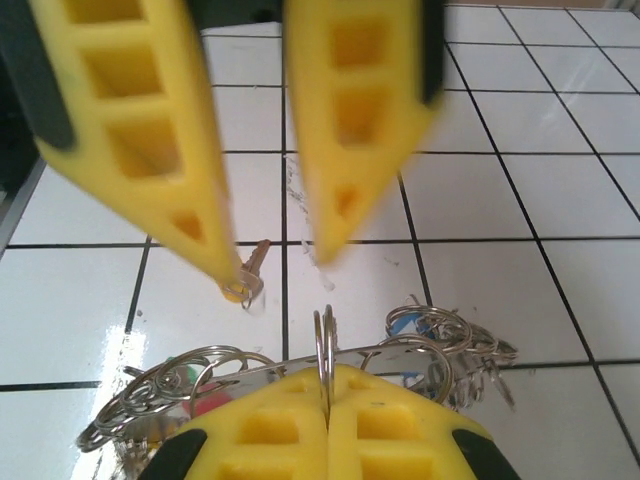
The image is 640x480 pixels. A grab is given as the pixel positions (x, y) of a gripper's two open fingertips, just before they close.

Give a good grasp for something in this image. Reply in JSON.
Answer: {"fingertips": [[391, 302], [410, 332]]}

